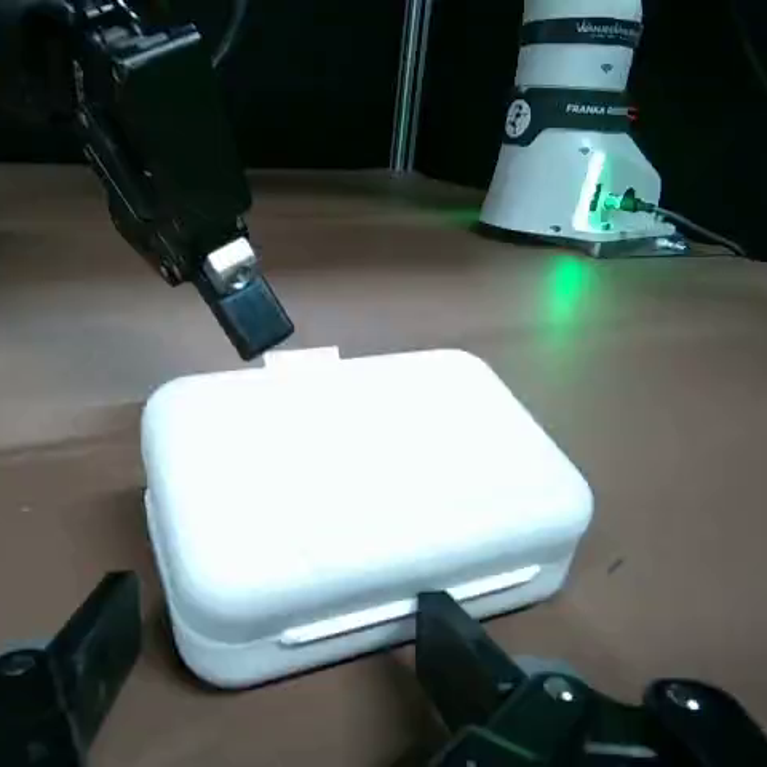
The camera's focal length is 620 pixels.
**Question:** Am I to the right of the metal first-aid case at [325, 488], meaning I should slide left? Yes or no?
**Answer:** No.

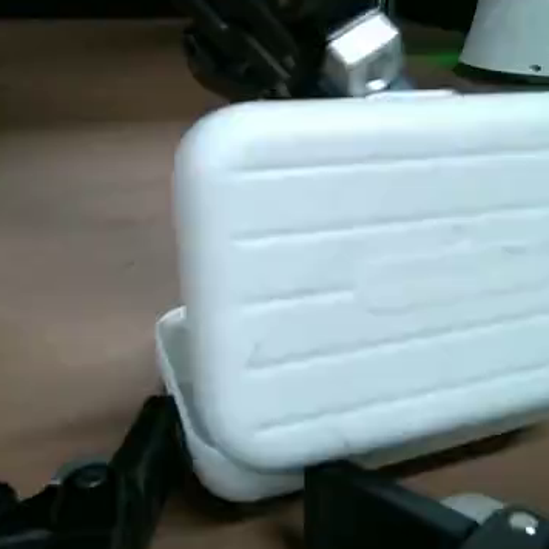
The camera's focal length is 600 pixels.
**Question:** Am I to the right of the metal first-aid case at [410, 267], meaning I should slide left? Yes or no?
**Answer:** No.

